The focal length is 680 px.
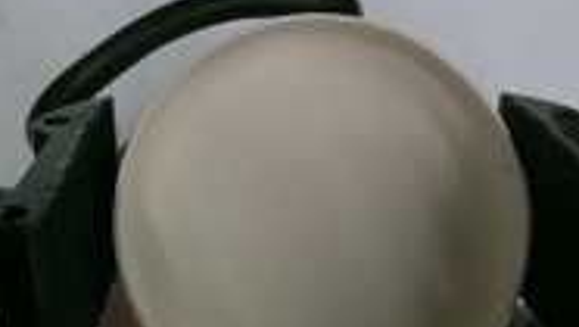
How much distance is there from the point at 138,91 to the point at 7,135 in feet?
0.159

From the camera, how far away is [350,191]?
0.313ft

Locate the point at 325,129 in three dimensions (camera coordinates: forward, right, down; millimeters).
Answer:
(96, 5, -5)

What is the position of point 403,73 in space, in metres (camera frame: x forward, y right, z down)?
(0.096, 0.016, -0.013)

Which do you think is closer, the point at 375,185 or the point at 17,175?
the point at 375,185

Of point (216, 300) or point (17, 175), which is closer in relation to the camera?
point (216, 300)

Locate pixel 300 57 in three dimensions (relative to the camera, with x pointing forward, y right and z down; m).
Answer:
(0.096, 0.001, -0.015)

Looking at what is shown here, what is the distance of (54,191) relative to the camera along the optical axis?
0.263 ft

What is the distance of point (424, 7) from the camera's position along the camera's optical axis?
26.8cm

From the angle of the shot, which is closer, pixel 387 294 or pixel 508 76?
pixel 387 294

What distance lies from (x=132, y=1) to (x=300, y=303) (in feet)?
0.604

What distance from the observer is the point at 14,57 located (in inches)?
9.38

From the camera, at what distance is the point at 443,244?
95mm

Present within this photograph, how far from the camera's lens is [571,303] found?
0.299 feet

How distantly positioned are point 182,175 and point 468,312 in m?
0.044

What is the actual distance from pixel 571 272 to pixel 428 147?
0.98 inches

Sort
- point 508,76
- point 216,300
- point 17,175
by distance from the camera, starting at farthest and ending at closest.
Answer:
point 508,76, point 17,175, point 216,300

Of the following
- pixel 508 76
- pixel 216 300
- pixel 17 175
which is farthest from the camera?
pixel 508 76

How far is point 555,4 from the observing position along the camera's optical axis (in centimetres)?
27.8

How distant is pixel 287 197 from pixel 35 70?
174mm

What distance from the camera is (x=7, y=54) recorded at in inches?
9.37

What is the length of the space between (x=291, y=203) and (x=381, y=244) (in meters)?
0.014

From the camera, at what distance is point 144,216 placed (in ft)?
0.307
